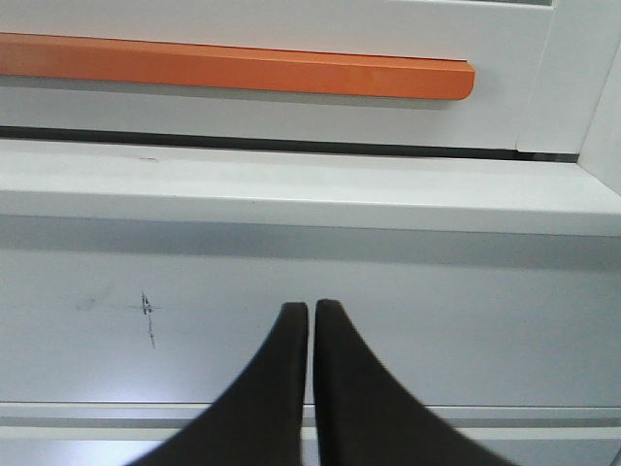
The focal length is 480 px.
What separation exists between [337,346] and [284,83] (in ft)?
0.824

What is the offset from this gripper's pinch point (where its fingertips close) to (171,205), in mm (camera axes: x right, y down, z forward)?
(-92, -38, 192)

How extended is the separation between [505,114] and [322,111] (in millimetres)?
133

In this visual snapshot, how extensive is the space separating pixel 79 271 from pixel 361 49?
0.252m

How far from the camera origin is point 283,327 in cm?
10.1

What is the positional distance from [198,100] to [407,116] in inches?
5.86

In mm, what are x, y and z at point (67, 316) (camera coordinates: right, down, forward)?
(-185, 75, 364)

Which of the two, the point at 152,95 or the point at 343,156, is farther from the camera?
the point at 343,156

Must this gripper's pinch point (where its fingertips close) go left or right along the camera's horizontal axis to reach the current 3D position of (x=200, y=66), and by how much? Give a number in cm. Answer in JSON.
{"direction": "left", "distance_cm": 7.1}

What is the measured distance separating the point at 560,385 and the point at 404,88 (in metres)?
0.287

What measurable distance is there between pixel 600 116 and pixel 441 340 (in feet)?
0.680

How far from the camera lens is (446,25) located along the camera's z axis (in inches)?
12.65

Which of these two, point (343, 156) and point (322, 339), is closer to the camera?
point (322, 339)

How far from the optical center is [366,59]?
0.324 meters

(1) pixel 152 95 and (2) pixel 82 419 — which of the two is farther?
(2) pixel 82 419

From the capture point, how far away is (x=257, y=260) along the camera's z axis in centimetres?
35.2

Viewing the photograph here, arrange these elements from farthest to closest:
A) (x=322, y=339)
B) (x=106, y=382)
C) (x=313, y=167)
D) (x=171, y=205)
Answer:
(x=106, y=382)
(x=313, y=167)
(x=171, y=205)
(x=322, y=339)

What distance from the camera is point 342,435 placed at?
65 millimetres

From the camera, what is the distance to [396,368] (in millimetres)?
412

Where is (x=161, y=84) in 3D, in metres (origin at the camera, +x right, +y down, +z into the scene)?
(-0.099, -0.087, 0.315)

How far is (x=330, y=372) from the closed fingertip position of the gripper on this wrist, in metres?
0.035

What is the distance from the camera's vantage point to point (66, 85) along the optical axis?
313mm

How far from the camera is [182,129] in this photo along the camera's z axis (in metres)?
0.347

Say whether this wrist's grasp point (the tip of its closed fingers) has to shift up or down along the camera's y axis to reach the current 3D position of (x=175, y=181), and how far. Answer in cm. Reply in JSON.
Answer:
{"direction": "up", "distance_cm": 5.4}

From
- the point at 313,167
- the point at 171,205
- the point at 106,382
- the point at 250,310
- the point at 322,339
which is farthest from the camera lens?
the point at 106,382

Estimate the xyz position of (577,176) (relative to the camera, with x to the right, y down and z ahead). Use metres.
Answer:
(0.197, -0.031, 0.360)

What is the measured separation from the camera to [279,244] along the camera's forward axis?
0.346 metres
